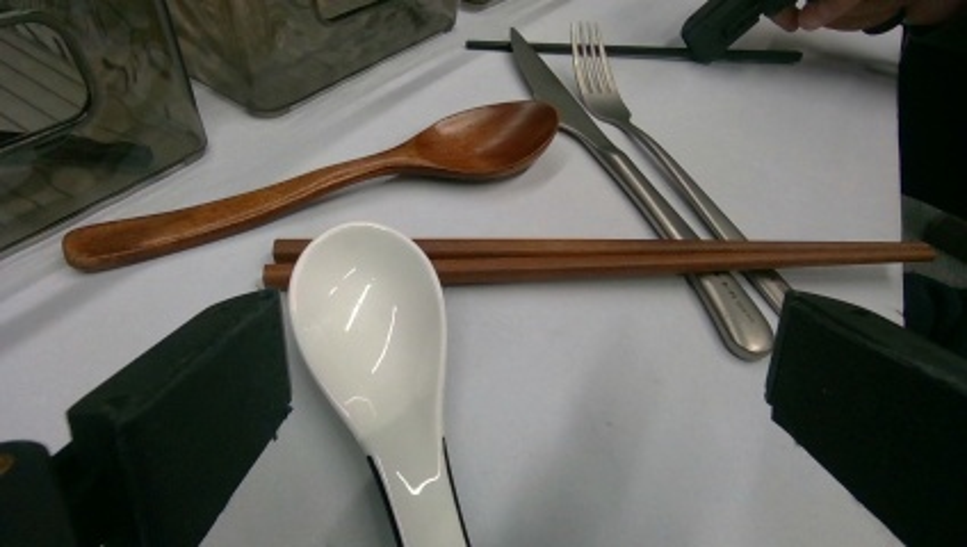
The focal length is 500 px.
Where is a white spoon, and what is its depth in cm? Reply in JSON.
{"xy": [363, 290], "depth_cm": 14.5}
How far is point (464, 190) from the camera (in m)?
0.202
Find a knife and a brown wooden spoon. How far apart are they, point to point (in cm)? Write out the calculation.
Knife: at (740, 322), depth: about 17.1 cm
Brown wooden spoon: at (484, 142), depth: about 20.6 cm
Gap in the image plane: about 11.4 cm
Depth gap = 20.6 - 17.1 = 3.5 cm
Total distance = sqrt(gap in the image plane^2 + depth gap^2) = sqrt(11.4^2 + 3.5^2) = 11.9 cm
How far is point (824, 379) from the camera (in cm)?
7.0
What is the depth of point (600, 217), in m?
0.204
